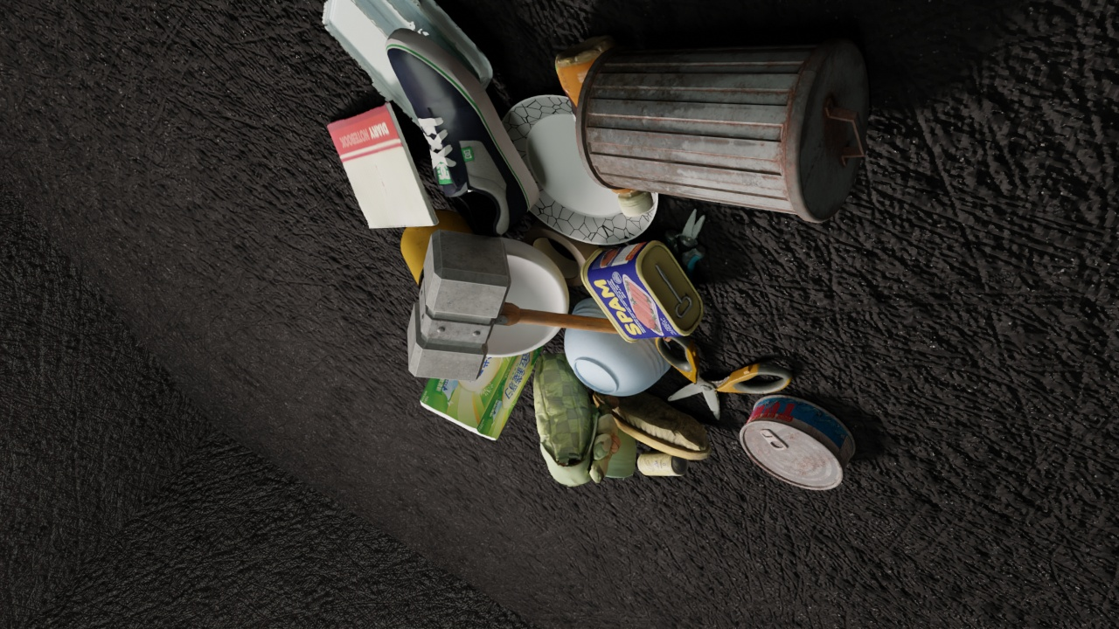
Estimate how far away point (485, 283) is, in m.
0.899
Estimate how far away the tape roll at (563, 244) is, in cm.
97.4
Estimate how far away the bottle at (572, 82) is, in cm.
74.3
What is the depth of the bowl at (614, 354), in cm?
105.5
